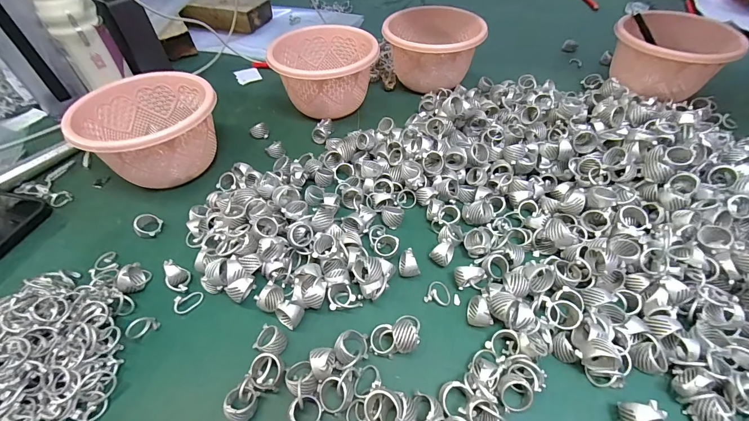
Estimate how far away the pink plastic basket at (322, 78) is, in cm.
50.2
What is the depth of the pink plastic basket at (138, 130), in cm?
40.7
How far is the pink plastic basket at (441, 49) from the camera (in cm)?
53.8
